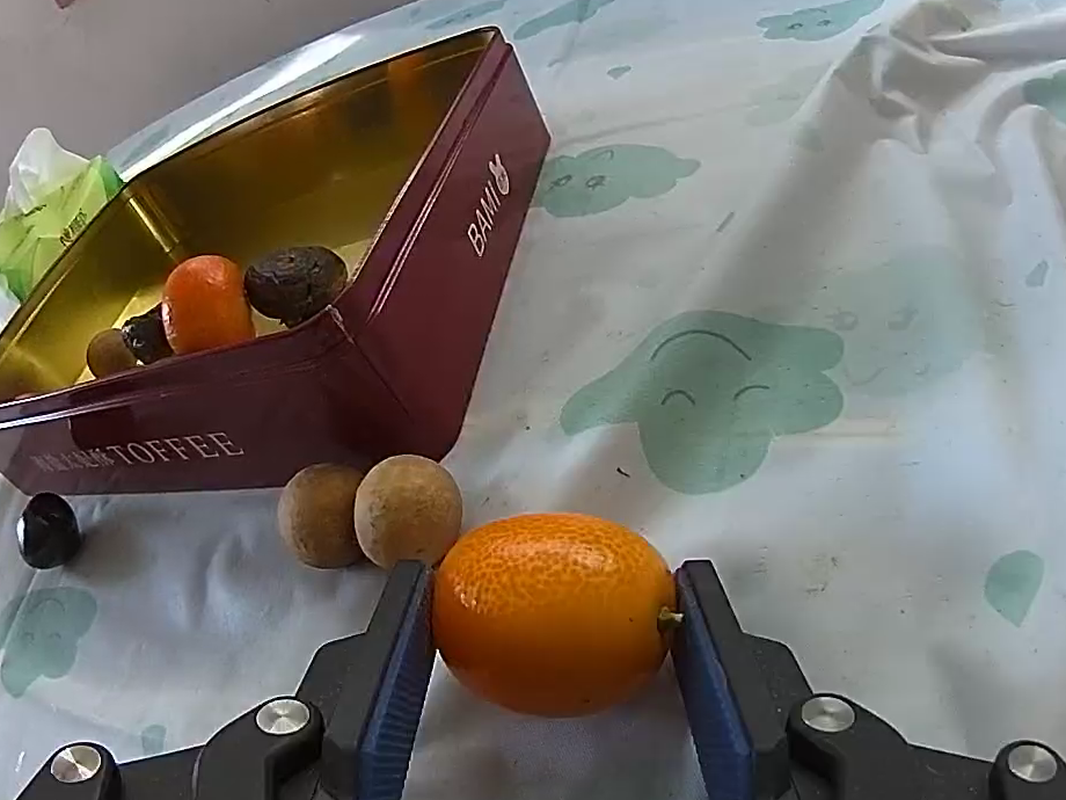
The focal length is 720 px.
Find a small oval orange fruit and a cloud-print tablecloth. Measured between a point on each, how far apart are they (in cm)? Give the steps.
Small oval orange fruit: at (556, 612), depth ≈ 10.4 cm
Cloud-print tablecloth: at (1019, 305), depth ≈ 13.4 cm
Offset across the image ≈ 11.7 cm
Depth offset = 13.4 - 10.4 = 3.0 cm
Straight-line distance = √(offset across the image² + depth offset²) = √(11.7² + 3.0²) = 12.1 cm
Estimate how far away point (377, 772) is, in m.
0.074
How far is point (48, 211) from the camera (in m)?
0.403
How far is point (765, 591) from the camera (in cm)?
12.2
